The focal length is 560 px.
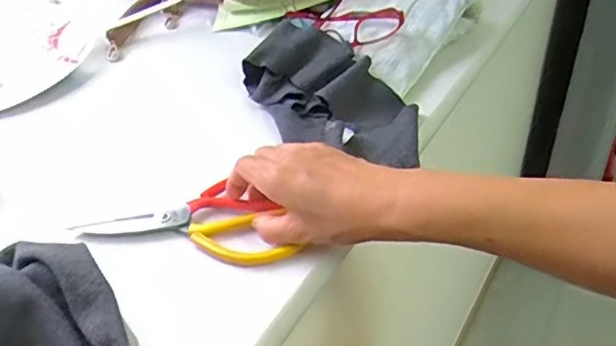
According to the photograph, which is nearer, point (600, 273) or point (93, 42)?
point (600, 273)

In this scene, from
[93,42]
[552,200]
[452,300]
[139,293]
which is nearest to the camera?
[552,200]

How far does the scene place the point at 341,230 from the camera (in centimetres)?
39.3

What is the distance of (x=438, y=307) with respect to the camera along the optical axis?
1.311 meters

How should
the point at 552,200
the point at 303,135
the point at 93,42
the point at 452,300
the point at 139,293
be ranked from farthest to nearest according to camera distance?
the point at 452,300 > the point at 93,42 > the point at 303,135 > the point at 139,293 > the point at 552,200

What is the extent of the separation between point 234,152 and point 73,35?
32.8cm

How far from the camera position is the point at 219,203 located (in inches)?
18.72

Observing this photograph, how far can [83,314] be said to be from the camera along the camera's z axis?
37.2 centimetres

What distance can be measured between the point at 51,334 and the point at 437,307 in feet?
3.527

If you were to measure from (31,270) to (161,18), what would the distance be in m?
0.497

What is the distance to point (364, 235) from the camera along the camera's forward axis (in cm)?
39.3

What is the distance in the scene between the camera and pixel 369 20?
64.6 cm

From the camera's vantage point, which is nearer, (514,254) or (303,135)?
(514,254)

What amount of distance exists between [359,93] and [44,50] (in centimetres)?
42.8

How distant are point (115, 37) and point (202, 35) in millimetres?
114

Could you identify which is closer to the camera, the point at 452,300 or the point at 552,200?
the point at 552,200

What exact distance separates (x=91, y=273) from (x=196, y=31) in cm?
45.8

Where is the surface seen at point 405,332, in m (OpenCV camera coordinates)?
(0.239, 0.393, 1.386)

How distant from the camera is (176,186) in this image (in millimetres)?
587

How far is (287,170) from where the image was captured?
41.1 cm

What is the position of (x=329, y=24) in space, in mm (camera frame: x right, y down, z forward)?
(25, -173, 654)

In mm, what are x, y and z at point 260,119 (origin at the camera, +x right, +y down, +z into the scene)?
(-49, -56, 580)

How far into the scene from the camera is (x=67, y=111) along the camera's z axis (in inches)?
26.78
